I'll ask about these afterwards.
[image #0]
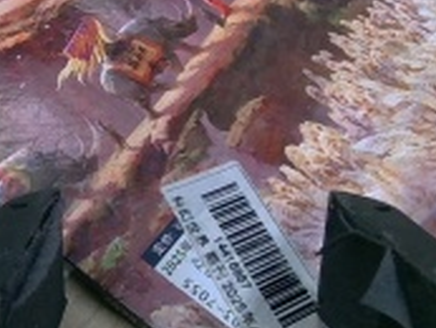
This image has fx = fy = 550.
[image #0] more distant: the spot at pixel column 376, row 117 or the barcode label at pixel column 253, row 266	the spot at pixel column 376, row 117
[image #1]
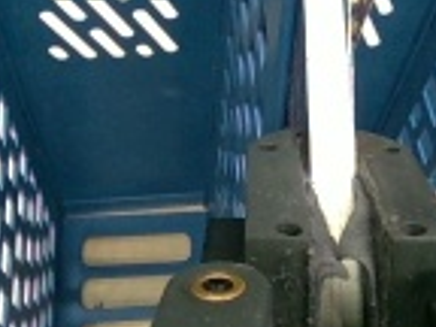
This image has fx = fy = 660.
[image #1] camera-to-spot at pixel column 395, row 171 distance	100 mm
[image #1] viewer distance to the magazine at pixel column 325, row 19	104 mm
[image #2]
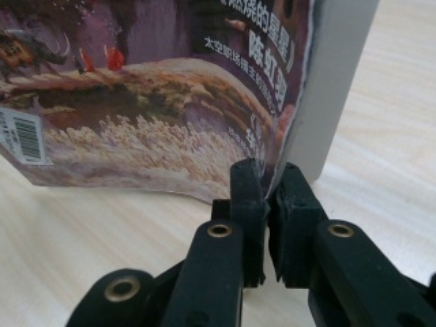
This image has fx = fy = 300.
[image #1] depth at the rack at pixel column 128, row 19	247 mm
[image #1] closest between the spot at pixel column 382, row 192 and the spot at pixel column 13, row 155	the spot at pixel column 382, row 192
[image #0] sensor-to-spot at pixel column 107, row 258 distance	107 mm
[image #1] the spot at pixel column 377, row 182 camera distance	94 mm
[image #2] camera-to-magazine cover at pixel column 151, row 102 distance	130 mm
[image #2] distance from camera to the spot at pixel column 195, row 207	187 mm
